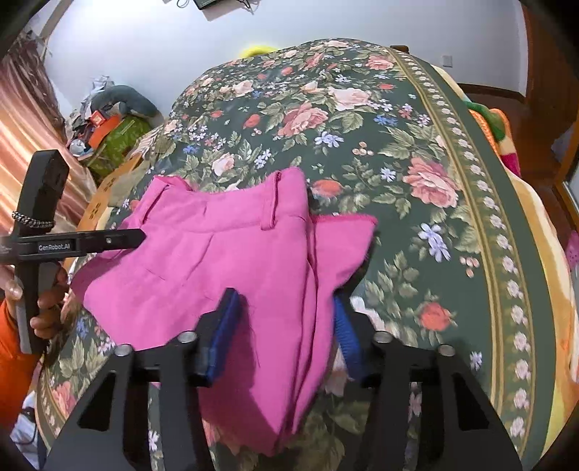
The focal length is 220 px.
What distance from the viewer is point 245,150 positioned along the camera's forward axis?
25.5 centimetres

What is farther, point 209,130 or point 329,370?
point 209,130

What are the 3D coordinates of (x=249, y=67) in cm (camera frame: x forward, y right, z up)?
(51.9, -10.1, 52.6)

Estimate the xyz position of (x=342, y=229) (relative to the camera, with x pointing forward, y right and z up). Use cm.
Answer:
(13.6, 3.7, 0.7)

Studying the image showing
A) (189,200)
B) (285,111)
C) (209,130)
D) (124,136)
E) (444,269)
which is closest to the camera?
(444,269)

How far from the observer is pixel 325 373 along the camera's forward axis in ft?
0.320

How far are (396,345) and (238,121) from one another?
32.1cm

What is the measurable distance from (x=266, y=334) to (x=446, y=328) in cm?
10.2

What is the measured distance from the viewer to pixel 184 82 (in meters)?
1.159

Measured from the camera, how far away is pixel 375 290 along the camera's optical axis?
0.119 m

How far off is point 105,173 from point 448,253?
1942 millimetres

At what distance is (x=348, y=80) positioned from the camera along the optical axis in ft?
0.839

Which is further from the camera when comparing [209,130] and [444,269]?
[209,130]

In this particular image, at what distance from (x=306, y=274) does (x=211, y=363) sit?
0.227 feet

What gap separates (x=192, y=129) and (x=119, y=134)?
1.426m

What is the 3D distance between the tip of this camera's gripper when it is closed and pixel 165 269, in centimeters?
9.5

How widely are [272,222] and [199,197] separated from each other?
0.093 m

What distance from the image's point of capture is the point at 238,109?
29.7cm

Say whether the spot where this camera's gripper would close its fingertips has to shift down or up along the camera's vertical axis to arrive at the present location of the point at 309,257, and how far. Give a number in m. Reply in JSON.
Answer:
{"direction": "up", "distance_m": 0.027}

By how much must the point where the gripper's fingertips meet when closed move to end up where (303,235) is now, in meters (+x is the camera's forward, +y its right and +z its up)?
(0.002, 0.011, 0.040)

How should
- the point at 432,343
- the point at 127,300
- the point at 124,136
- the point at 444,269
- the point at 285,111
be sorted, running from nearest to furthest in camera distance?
the point at 432,343
the point at 444,269
the point at 127,300
the point at 285,111
the point at 124,136

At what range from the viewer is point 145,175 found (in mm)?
279

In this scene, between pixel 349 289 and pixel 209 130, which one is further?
pixel 209 130

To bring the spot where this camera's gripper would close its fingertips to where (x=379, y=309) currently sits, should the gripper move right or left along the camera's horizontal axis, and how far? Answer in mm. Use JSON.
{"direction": "right", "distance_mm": 53}

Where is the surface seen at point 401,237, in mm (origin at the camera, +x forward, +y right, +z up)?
(134, 79, 2)

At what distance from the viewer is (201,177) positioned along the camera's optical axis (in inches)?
10.23

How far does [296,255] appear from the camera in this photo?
0.406ft
